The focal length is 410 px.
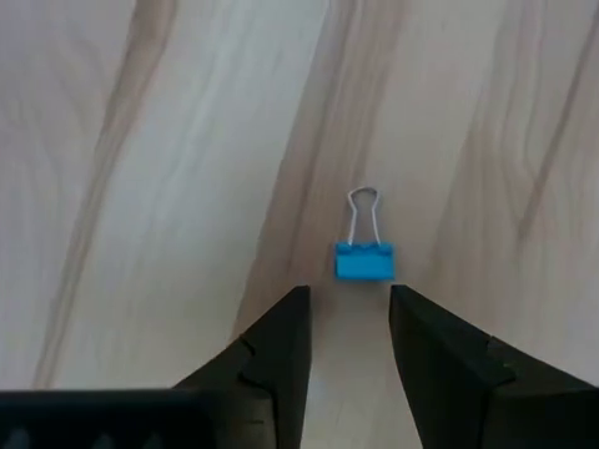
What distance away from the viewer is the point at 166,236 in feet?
0.355

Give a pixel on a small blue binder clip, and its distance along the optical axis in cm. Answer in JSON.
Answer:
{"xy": [365, 261], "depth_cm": 10.7}

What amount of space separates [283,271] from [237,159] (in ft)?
0.107

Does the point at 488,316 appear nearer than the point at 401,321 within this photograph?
No

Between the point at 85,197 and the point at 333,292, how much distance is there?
0.071m

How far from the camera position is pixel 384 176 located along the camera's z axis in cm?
11.0

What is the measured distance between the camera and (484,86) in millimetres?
110

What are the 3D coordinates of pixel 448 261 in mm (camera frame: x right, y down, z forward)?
(42, 10, 112)

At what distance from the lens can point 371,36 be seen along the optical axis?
0.108 meters

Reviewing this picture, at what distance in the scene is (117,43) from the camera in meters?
0.105

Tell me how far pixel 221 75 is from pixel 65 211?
0.054 m

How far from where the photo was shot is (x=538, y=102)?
0.111 metres

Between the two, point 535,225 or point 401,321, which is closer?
point 401,321

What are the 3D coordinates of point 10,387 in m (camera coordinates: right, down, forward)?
(-0.077, 0.044, 0.109)

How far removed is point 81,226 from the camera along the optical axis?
107mm

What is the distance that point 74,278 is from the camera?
10.8cm

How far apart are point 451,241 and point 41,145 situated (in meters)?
0.112
